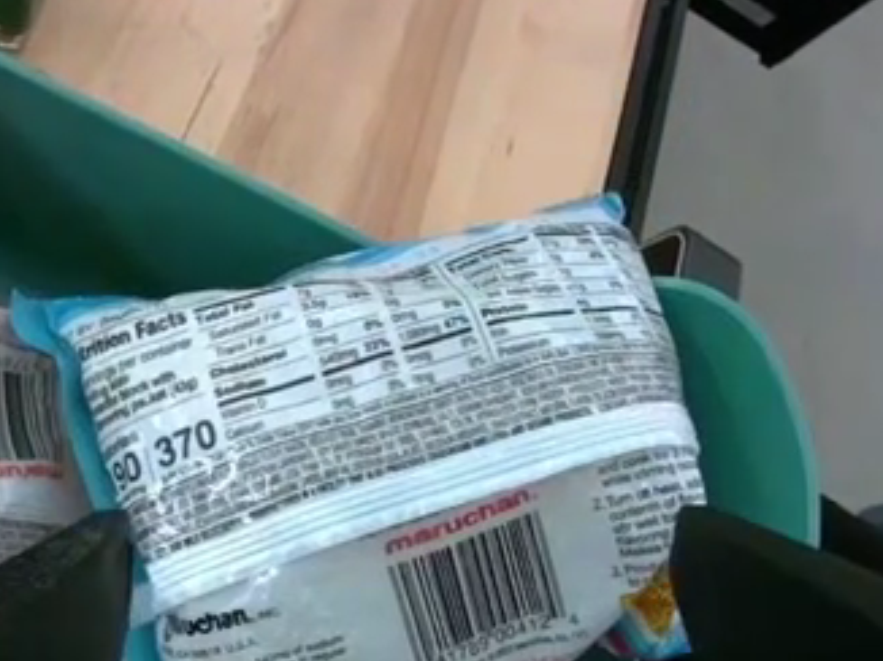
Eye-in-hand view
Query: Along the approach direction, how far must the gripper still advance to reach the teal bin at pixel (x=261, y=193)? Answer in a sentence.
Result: The teal bin at pixel (x=261, y=193) lies ahead of the gripper tips, along the gripper axis, by 0.106m.
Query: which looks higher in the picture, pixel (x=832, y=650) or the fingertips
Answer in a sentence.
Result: The fingertips are higher in the picture.
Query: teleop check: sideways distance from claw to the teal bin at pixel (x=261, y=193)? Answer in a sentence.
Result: Seen from the wrist camera, the teal bin at pixel (x=261, y=193) is offset from the fingertips by 0.025m to the left.
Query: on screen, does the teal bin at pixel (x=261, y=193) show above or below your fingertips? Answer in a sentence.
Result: The teal bin at pixel (x=261, y=193) appears above the fingertips in the frame.
